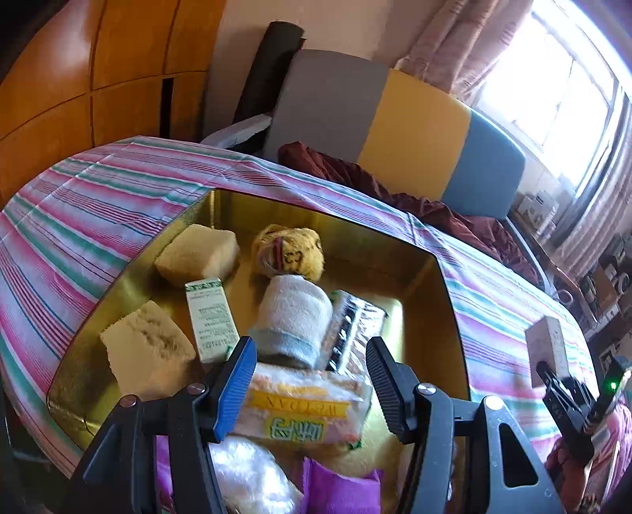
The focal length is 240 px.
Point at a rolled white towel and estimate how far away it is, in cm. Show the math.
Position in the image: (294, 312)
Opposite edges: (258, 311), (325, 331)
Apparent size = √((325 - 258)² + (331 - 311)²) = 70 px
Real size ≈ 4.7 cm
Distance = focal length × real size / apparent size = 240 × 4.7 / 70 = 16.1 cm
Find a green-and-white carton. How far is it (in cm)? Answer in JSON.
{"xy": [211, 320], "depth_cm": 14.5}
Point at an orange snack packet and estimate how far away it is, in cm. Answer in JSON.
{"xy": [304, 407], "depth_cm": 12.1}
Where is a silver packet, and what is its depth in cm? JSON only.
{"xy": [353, 328], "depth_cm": 18.7}
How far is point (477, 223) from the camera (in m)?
0.560
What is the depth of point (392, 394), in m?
0.077
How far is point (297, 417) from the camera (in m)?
0.119
